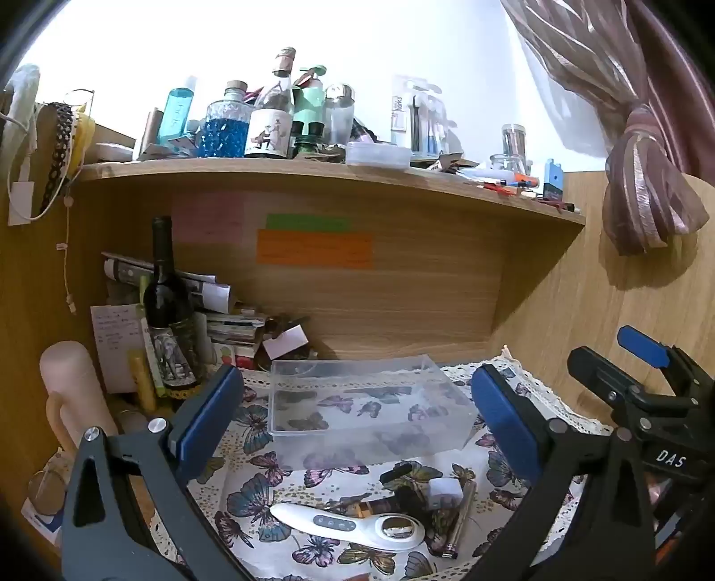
Q: Quick one: depth of point (254, 407)? I need it in centimeters. Answer in JSON.
A: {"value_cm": 36.6}
Q: What's the range from the camera to point (540, 338)? I need it in centimeters. Answer in JSON.
A: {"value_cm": 44.4}
Q: Which has the larger distance to the camera, point (586, 263) or point (235, 473)? Answer in JSON.
A: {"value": "point (586, 263)"}
Q: Distance, point (540, 338) to point (250, 183)? I need it in centimeters. Answer in JSON.
A: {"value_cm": 56.7}
Q: Compute the depth of point (274, 149) in camera coordinates. I need it in centimeters. Answer in JSON.
A: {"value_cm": 26.6}
